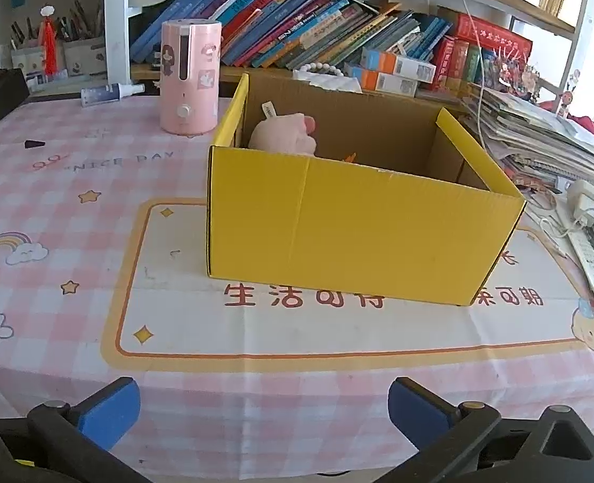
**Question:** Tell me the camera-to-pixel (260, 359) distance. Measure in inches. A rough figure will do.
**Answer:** 10 inches

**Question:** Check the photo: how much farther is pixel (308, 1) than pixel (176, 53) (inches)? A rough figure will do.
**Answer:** 8 inches

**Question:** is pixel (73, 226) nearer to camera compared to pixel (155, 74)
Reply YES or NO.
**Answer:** YES

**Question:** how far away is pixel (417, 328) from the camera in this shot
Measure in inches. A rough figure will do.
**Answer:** 12 inches

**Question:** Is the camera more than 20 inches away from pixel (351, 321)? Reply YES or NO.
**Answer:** NO

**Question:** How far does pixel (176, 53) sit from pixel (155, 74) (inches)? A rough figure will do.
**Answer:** 9 inches

